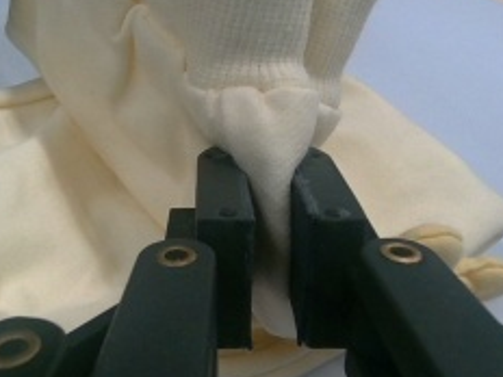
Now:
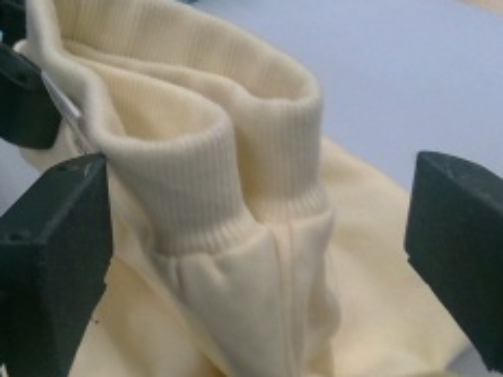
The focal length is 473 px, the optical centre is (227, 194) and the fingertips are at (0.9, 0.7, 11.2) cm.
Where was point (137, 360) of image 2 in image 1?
[99, 248]
